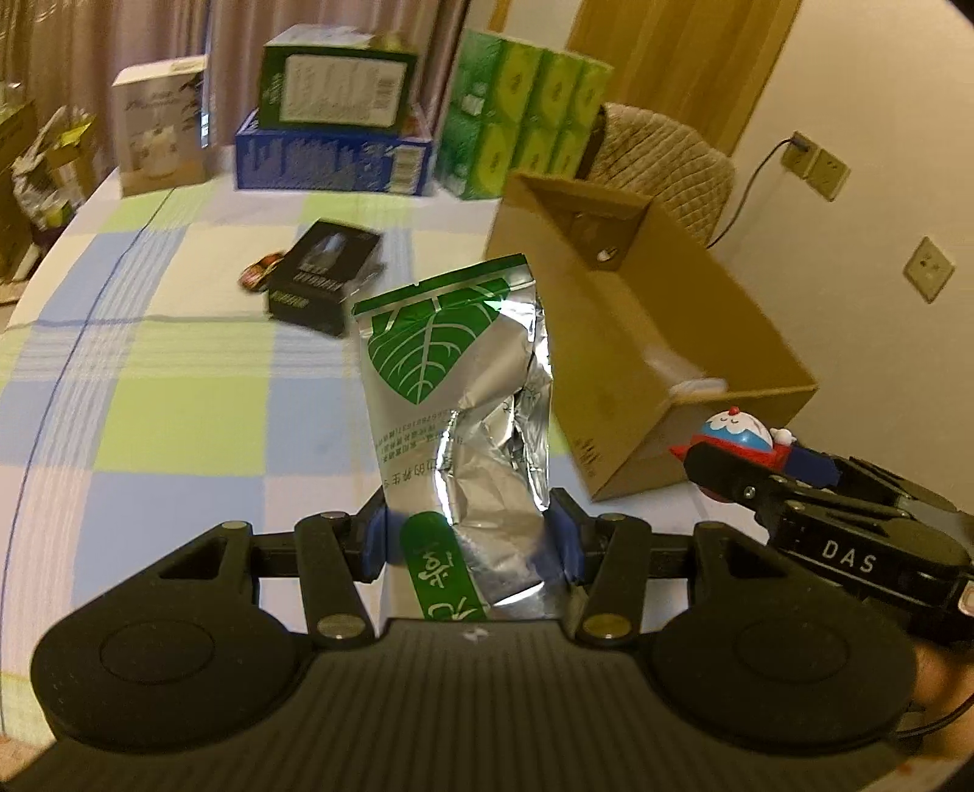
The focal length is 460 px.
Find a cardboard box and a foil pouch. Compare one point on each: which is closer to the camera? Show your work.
Cardboard box: pixel (319, 72), depth ≈ 44.9 cm
Foil pouch: pixel (455, 348), depth ≈ 14.5 cm
Compare the depths: 14.5 < 44.9
Closer to the camera: foil pouch
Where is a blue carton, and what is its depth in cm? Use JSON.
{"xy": [357, 161], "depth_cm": 56.1}
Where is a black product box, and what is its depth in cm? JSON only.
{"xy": [309, 287], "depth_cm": 38.2}
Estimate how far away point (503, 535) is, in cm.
12.2
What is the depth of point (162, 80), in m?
0.380
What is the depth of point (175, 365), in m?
0.340
